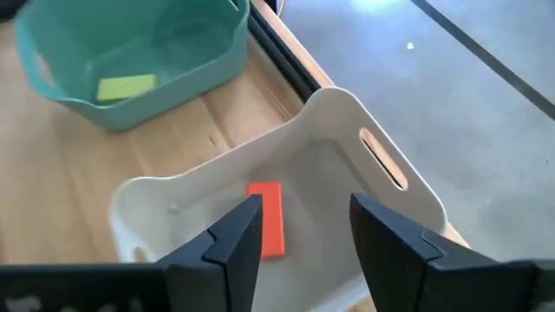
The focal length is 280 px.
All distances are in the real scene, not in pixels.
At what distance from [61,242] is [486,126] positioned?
1572mm

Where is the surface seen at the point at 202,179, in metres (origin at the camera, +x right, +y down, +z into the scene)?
(-0.069, 0.019, 0.239)

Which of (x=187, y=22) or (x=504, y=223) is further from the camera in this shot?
(x=504, y=223)

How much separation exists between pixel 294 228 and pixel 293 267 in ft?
0.112

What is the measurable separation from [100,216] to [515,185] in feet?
4.825

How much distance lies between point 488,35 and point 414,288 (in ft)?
6.561

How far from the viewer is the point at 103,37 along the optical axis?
0.333 metres

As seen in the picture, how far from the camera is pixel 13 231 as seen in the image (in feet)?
0.859

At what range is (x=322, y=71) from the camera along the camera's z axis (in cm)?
32.4

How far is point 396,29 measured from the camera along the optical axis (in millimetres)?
1581

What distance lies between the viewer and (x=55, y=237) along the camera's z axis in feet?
0.850

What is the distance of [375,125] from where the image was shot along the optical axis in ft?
0.691

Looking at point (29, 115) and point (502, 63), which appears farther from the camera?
point (502, 63)

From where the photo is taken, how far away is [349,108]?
0.748ft

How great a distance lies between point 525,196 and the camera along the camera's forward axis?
1.154 metres

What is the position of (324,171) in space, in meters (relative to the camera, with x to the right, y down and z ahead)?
(0.042, 0.014, 0.285)

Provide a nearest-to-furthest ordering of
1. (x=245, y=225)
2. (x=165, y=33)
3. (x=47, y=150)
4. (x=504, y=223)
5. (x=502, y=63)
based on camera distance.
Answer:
(x=245, y=225) < (x=47, y=150) < (x=165, y=33) < (x=504, y=223) < (x=502, y=63)

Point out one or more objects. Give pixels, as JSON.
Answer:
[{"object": "orange-red block", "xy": [268, 219]}]
